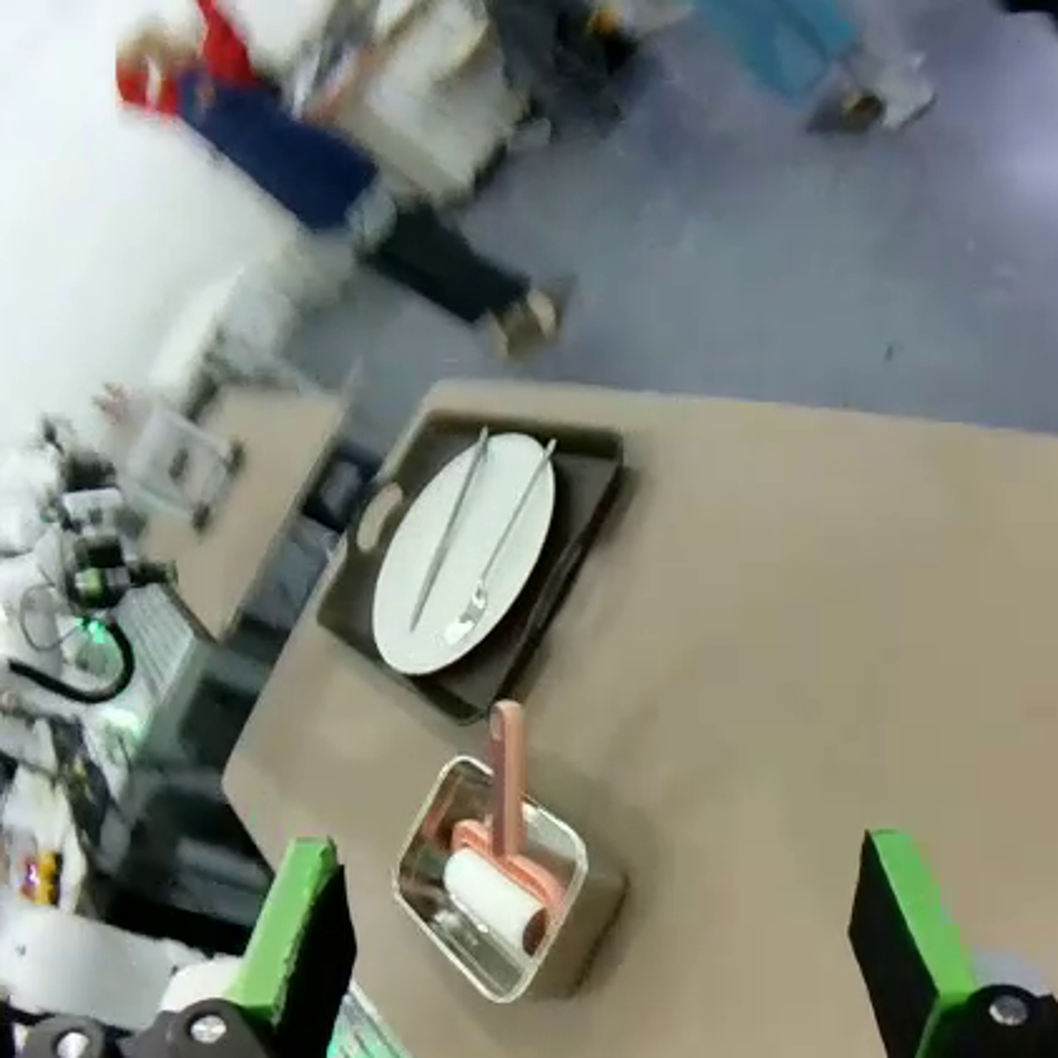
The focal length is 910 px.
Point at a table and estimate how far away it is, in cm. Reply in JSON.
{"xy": [948, 657], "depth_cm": 51.1}
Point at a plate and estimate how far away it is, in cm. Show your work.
Position in the image: (466, 549)
Opposite edges: (393, 666), (534, 440)
Size in pixels = √((534 - 393)² + (666 - 440)²) = 266 px
Real size ≈ 25.7 cm
Distance from the camera = focal length · real size / size in pixels = 910 · 25.7 / 266 = 87.9 cm
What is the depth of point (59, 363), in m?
4.078
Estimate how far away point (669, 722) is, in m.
0.633
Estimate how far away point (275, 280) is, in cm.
399.8
